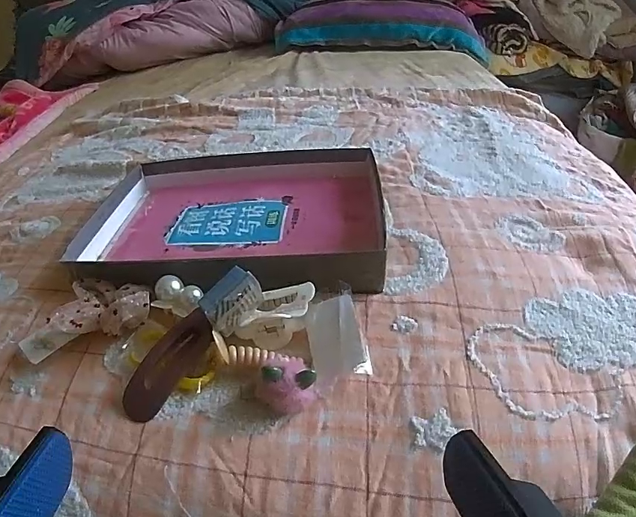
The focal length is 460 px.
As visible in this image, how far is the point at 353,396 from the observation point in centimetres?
30.6

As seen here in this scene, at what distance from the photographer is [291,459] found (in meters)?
0.269

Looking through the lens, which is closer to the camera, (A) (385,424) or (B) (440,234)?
(A) (385,424)

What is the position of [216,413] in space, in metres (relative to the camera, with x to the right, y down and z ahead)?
(-0.069, 0.107, 0.299)

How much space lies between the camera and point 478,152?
0.624 metres

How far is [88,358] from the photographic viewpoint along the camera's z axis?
33.7 cm

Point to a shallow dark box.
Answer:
(219, 264)

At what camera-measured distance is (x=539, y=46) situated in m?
1.481

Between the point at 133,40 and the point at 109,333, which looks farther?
the point at 133,40

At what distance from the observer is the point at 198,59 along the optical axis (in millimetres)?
1358

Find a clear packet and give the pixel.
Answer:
(340,334)

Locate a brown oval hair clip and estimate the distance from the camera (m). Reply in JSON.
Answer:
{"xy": [159, 373], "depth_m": 0.308}

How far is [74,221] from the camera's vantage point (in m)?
0.524

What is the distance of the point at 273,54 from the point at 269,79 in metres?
0.318

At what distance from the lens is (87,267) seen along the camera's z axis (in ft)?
1.256

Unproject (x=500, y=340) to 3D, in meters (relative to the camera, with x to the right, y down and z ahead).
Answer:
(0.144, 0.061, 0.338)

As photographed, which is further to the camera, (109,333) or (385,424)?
(109,333)

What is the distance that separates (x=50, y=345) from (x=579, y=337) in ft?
1.452

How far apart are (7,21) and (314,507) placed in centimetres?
296.4

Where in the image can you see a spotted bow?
(105, 306)

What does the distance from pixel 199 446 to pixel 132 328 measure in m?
0.133
